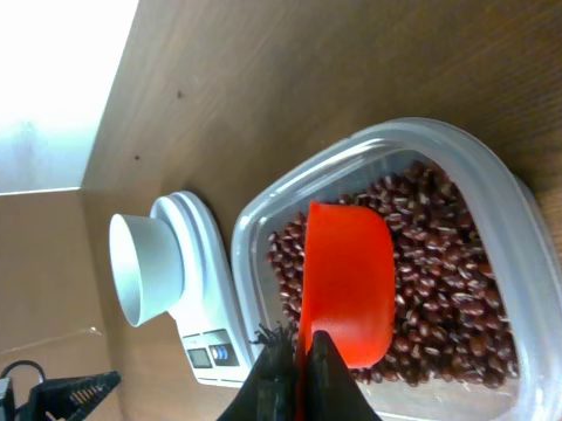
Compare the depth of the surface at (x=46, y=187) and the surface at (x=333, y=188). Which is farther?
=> the surface at (x=46, y=187)
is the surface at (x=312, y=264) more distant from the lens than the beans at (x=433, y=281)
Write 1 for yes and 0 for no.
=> 0
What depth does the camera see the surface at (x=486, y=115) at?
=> about 166 mm
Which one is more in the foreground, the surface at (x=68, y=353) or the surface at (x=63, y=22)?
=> the surface at (x=63, y=22)
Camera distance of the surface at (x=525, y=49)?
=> about 150 mm
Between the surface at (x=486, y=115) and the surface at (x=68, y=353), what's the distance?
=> about 1177 mm
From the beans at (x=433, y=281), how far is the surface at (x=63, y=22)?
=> about 621 mm
